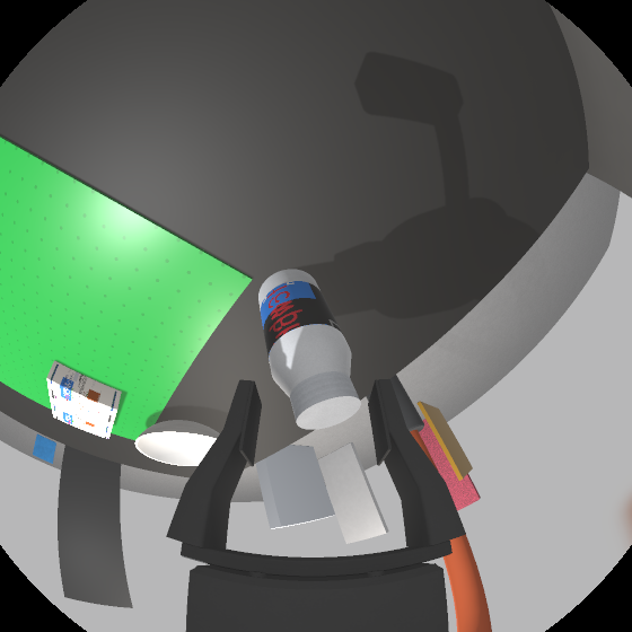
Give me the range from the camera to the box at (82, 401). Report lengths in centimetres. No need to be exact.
14cm
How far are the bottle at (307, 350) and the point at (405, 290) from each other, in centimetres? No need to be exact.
13cm
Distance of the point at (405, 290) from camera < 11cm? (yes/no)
no
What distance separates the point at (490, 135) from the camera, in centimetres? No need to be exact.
12cm
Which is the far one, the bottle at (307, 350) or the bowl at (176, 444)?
the bowl
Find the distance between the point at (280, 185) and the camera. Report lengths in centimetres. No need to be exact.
12cm
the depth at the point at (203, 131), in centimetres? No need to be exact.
9cm
